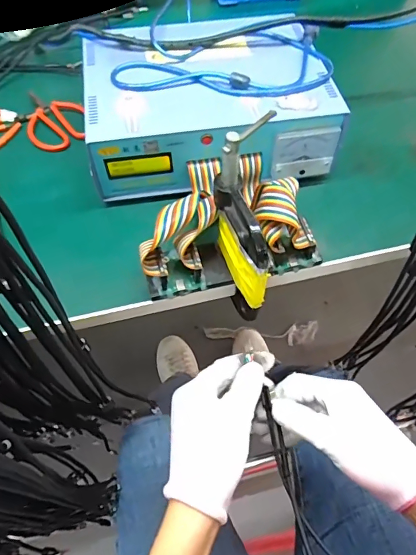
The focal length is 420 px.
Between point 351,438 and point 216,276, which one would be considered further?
point 216,276

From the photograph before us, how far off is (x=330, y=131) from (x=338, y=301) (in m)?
0.864

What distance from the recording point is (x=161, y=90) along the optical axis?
1.385ft

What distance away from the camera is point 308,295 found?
125.6cm

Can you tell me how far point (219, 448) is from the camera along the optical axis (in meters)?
0.320

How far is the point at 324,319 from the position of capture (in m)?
1.243

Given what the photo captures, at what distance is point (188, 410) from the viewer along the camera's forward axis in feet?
1.110

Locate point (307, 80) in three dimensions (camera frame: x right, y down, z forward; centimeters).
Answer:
(10.4, -20.5, 43.8)

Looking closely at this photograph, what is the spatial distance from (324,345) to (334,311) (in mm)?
125

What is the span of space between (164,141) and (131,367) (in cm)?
85.6

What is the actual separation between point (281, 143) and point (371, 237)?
137mm

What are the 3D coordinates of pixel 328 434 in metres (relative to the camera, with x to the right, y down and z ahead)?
(0.097, 0.126, 0.338)

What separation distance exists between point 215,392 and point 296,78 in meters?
0.324

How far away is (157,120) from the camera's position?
39.8 cm

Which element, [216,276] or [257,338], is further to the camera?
[257,338]

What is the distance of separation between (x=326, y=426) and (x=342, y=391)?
0.119 ft

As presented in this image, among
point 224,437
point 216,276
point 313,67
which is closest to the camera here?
point 224,437

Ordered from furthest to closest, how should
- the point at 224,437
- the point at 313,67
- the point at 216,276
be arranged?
the point at 313,67 → the point at 216,276 → the point at 224,437

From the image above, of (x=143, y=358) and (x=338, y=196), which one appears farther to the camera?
(x=143, y=358)

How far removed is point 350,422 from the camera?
343 millimetres

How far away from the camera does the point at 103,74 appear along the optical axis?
1.441 feet

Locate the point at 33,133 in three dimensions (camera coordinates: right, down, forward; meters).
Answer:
(-0.214, -0.176, 0.514)

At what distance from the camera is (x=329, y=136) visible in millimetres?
427
